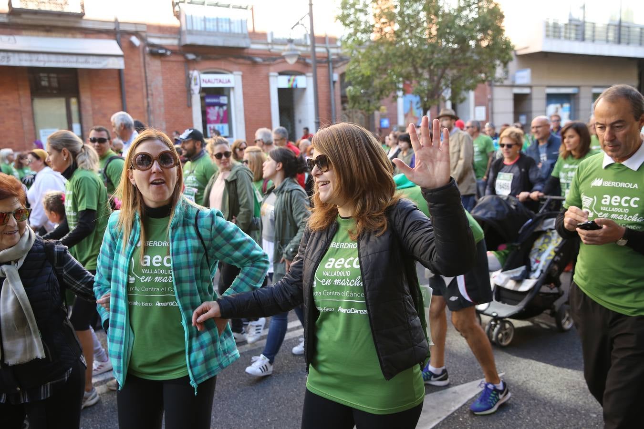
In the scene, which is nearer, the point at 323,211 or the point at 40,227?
the point at 323,211

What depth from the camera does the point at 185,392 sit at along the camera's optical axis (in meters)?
2.35

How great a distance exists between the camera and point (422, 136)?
1790mm

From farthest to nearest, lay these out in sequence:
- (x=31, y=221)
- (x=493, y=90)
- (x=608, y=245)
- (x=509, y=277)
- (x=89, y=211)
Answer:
(x=493, y=90) → (x=31, y=221) → (x=509, y=277) → (x=89, y=211) → (x=608, y=245)

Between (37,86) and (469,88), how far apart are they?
48.0 feet

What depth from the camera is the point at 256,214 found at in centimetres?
571

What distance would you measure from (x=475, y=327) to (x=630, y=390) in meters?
1.16

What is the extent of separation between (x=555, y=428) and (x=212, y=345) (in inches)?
93.7

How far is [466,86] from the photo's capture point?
1883cm

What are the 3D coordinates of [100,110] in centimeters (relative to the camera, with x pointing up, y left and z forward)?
(356, 754, 1812)

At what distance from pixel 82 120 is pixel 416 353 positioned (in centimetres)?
1839

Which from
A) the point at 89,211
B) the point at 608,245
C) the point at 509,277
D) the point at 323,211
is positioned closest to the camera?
the point at 323,211

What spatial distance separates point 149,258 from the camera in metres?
2.41

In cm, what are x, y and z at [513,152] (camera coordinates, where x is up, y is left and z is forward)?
(77, -236, 654)

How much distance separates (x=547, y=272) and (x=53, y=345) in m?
4.09

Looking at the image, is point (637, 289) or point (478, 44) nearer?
point (637, 289)

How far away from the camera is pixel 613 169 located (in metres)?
2.84

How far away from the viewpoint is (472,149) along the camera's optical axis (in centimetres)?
796

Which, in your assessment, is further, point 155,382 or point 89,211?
point 89,211

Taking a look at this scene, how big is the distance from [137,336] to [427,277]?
232cm

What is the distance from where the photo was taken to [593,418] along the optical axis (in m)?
3.54

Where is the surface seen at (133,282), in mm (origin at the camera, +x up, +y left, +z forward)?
(-310, 854, 2404)

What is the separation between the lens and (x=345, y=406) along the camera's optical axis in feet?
6.98
